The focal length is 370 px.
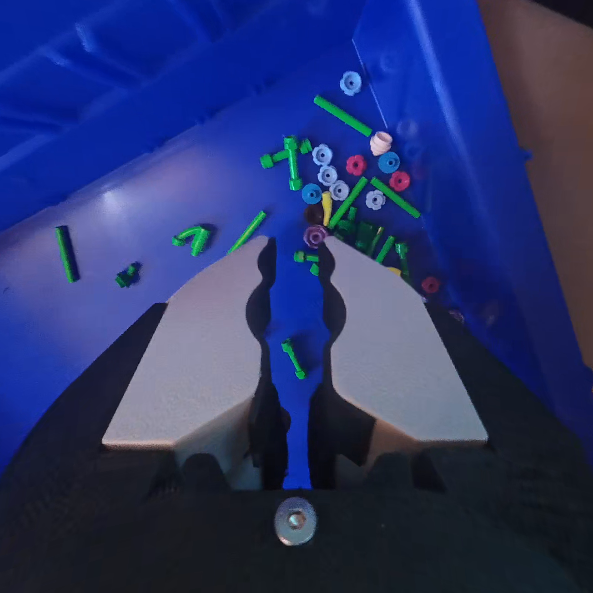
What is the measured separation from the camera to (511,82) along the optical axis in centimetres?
12.6

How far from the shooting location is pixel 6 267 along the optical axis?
6.26 inches

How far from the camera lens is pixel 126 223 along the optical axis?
150mm

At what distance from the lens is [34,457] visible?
6.3cm

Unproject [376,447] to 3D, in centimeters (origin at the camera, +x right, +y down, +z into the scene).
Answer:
(1.5, 2.7, 7.0)

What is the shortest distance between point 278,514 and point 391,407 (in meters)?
0.028

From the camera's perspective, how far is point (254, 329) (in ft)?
0.312

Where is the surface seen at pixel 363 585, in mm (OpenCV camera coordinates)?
(8, 34, 46)

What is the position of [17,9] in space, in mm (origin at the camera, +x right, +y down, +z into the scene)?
(-41, -43, 51)

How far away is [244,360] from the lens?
8.0 cm

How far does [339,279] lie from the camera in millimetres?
102

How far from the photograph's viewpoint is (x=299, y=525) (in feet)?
0.179

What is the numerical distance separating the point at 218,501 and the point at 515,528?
4.2 centimetres

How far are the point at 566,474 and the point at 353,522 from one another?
3.6 cm

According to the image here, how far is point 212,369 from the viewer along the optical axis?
0.256 feet
